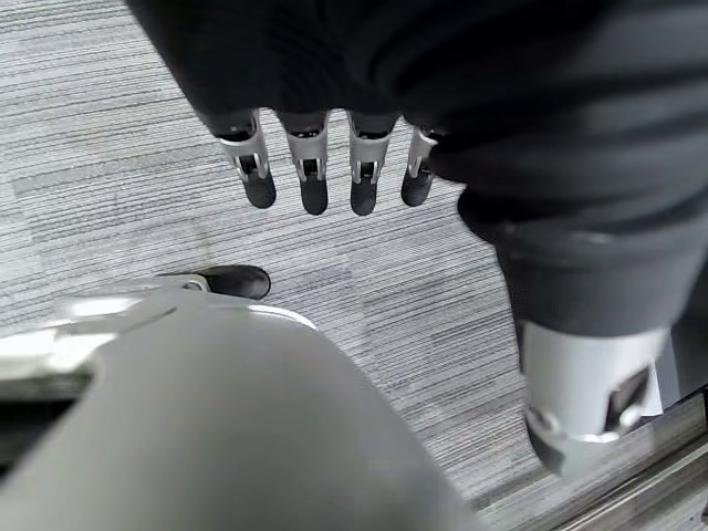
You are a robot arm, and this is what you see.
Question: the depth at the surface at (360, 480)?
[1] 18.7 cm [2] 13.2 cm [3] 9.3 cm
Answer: 3

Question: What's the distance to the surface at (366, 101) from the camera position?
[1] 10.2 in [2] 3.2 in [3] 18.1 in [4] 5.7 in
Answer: 2

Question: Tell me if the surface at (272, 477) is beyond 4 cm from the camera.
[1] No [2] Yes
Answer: 2

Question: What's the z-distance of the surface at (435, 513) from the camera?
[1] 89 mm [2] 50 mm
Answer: 1

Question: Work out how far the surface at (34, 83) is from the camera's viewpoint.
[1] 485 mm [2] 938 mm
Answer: 1

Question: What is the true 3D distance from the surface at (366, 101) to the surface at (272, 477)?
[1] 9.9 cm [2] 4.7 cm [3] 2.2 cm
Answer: 1

